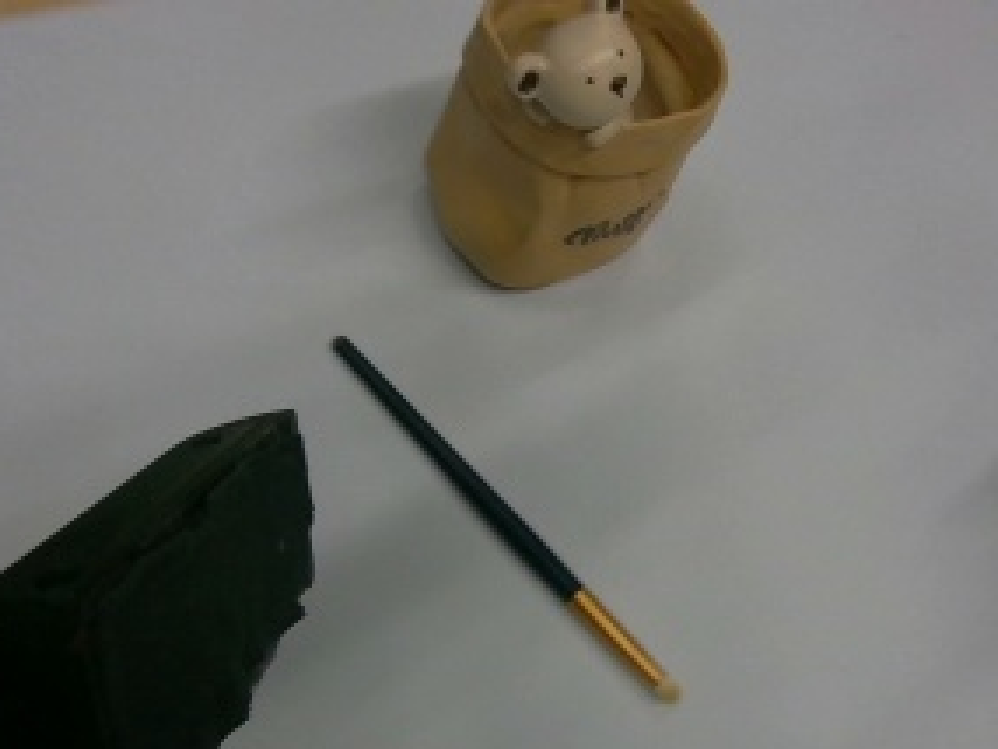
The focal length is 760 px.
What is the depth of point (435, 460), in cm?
23.4
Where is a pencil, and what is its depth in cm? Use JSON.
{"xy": [484, 498], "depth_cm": 23.1}
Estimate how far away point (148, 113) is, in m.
0.253
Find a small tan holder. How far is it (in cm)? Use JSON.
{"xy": [548, 201], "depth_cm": 22.6}
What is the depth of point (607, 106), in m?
0.188
